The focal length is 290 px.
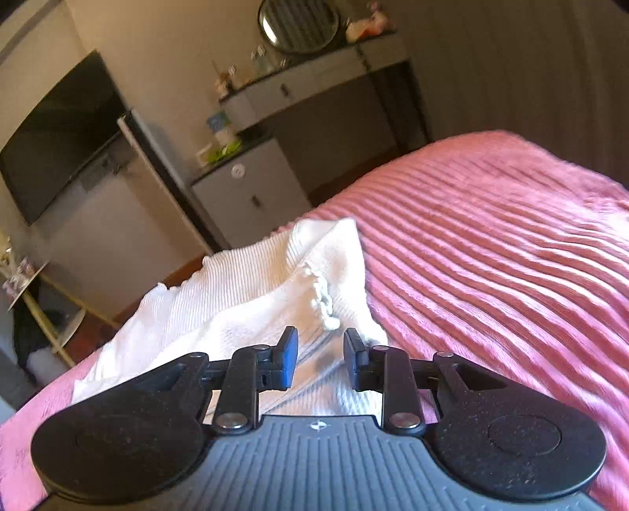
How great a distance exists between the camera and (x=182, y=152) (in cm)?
131.2

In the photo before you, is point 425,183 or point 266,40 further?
point 266,40

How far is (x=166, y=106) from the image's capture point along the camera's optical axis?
1.171 metres

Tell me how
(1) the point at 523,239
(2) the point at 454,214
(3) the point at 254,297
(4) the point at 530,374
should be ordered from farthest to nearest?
(3) the point at 254,297 → (2) the point at 454,214 → (1) the point at 523,239 → (4) the point at 530,374

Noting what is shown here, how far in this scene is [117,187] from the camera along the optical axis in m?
1.330

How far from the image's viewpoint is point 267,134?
1.104 meters

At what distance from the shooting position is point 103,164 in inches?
48.54

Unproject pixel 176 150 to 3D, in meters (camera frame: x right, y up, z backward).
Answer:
(-0.749, 0.599, -1.297)

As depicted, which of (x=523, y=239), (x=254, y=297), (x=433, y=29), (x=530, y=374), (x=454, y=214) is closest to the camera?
(x=530, y=374)

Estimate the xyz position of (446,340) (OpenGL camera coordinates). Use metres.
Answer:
(0.073, -0.043, -0.156)

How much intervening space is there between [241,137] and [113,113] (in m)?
0.744

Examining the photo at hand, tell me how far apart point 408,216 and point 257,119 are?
1006 mm

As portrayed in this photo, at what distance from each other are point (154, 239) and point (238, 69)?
107.0 cm

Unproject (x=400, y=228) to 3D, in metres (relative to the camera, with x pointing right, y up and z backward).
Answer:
(0.071, 0.034, -0.257)

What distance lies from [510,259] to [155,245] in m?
1.798

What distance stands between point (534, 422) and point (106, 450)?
90 millimetres

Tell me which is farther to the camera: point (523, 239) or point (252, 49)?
point (252, 49)

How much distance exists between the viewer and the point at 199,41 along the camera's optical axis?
1.046m

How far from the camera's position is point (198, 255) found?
168.6 cm

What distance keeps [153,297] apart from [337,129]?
4.682 ft

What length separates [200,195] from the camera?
1.110 meters

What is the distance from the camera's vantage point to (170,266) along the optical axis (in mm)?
1657

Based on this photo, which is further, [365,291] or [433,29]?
[433,29]
